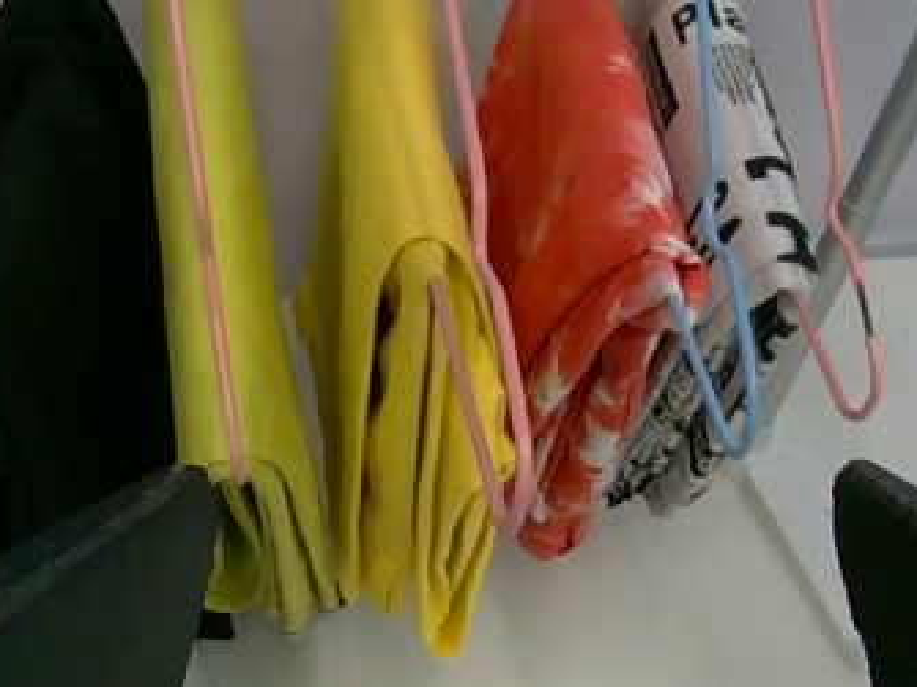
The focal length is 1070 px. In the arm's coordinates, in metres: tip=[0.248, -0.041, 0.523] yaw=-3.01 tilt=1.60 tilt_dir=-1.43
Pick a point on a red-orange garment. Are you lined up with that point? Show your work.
Red-orange garment: at (573, 217)
Going straight down, the gripper lands: below the picture
Error right in the picture ≈ 0.037 m
Error up in the picture ≈ 0.232 m
Picture right, in the arm's axes = (cos(yaw), sin(yaw)) = (cos(-3.01), sin(-3.01)) = (-0.991, -0.131)
Picture up, in the arm's axes = (-sin(yaw), cos(yaw)) = (0.131, -0.991)
Move = error right × picture right + error up × picture up = 0.037 × (-0.991, -0.131) + 0.232 × (0.131, -0.991) = (-0.006, -0.235) m
Goal = tip + move = (0.248, -0.041) + (-0.006, -0.235) = (0.242, -0.276) m
Distance to move = √((-0.006)² + (-0.235)²) = 0.235 m
Lined up (within 0.02 m)? 0.235 ≥ 0.02, so no
